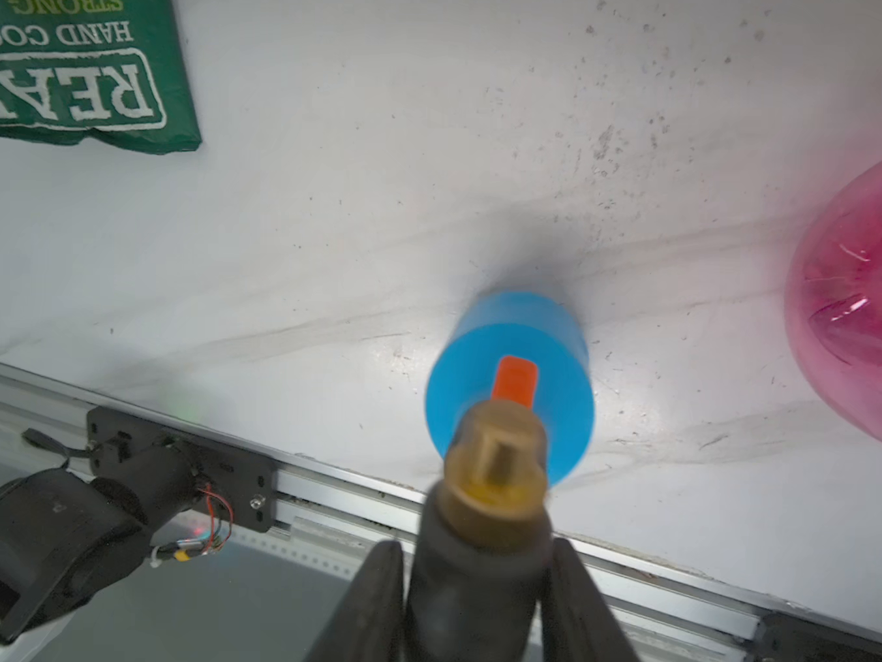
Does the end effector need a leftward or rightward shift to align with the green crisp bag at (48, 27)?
Left, as far as I can tell.
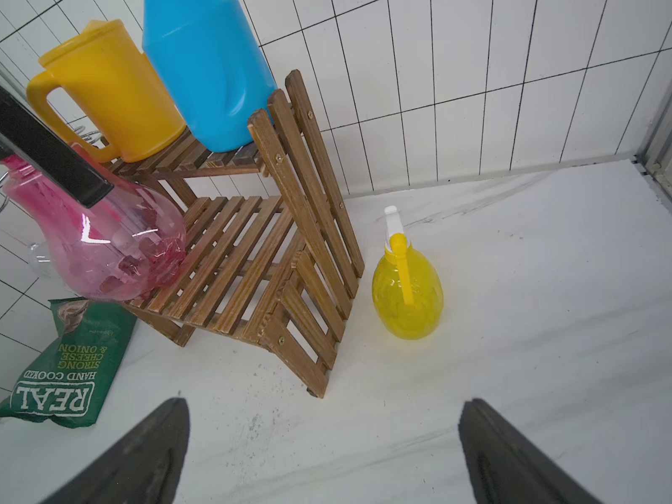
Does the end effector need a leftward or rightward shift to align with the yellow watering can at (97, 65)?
Left, as far as I can tell.
